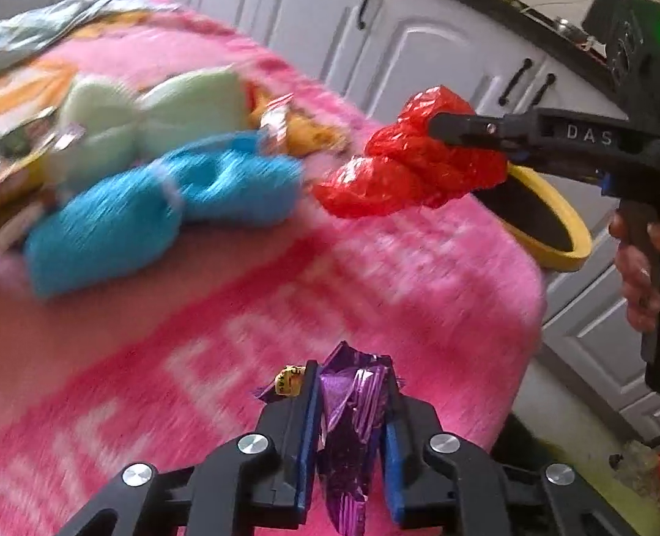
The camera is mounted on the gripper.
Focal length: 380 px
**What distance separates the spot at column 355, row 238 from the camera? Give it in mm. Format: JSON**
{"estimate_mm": 240}

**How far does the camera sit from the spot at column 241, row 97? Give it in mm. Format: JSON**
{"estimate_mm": 235}

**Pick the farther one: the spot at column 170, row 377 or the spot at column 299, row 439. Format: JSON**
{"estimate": "spot at column 170, row 377"}

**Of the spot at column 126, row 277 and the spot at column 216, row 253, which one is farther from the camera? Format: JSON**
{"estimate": "spot at column 216, row 253"}

